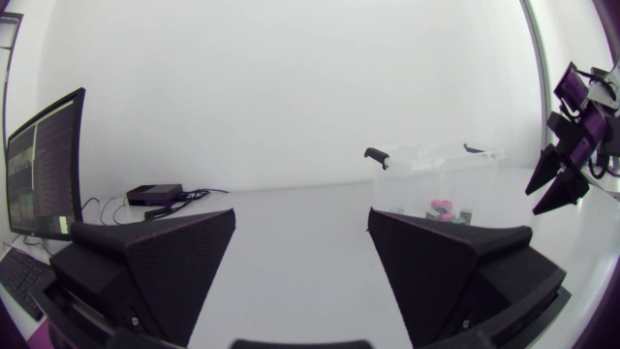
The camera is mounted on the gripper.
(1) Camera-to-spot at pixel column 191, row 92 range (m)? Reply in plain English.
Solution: 0.758m from the camera.
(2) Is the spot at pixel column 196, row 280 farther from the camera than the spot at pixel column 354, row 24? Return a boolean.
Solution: False
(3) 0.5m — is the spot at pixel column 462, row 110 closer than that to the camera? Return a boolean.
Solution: False
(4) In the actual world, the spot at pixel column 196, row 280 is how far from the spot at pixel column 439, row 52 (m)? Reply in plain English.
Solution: 0.999m
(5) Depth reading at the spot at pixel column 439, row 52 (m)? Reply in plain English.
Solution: Roughly 0.698m.
